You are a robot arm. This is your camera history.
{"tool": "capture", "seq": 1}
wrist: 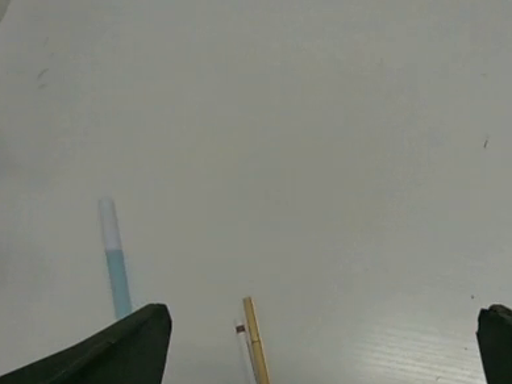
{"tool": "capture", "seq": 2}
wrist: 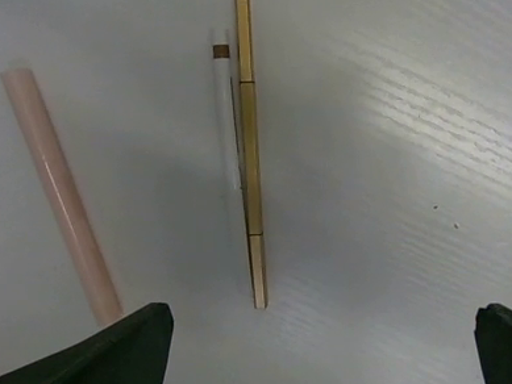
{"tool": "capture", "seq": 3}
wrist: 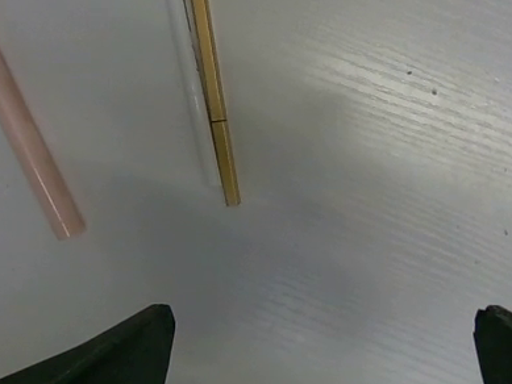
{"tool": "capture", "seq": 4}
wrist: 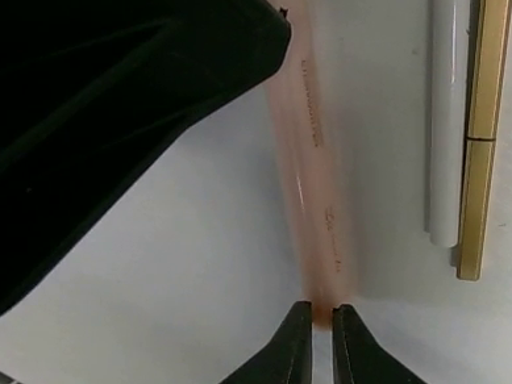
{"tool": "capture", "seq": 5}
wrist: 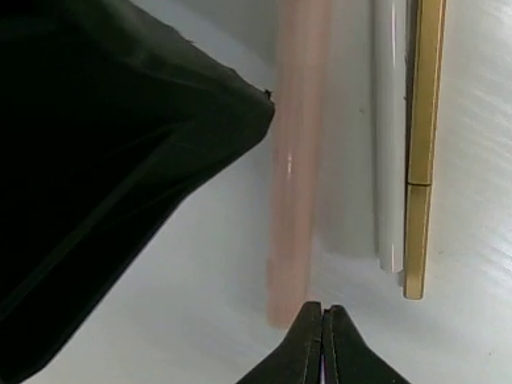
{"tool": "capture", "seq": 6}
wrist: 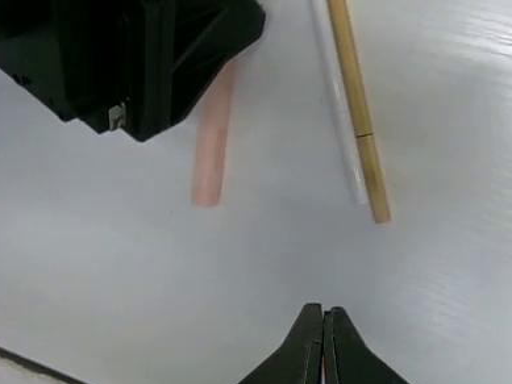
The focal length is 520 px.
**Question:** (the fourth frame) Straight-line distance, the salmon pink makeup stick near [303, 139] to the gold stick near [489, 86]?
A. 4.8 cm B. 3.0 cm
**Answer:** A

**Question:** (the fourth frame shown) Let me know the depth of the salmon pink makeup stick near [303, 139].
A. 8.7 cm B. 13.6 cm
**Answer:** B

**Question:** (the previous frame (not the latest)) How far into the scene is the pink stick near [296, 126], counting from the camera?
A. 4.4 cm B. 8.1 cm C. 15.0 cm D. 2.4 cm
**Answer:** C

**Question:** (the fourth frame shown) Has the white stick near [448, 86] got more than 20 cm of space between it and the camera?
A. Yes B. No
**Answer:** B

